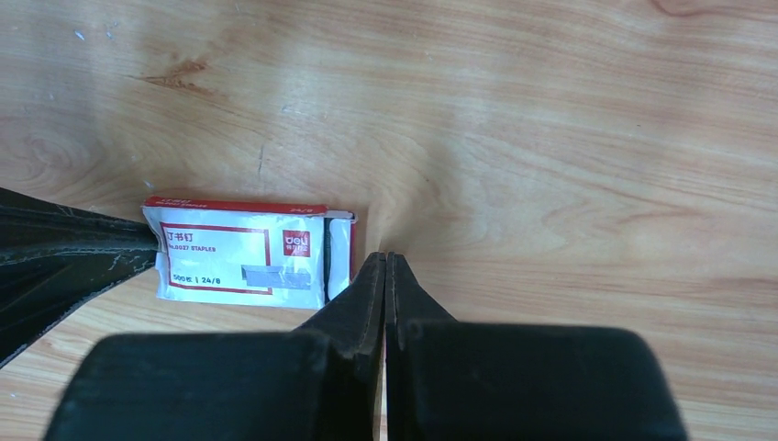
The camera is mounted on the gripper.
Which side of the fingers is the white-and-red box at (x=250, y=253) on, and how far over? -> 0.044m left
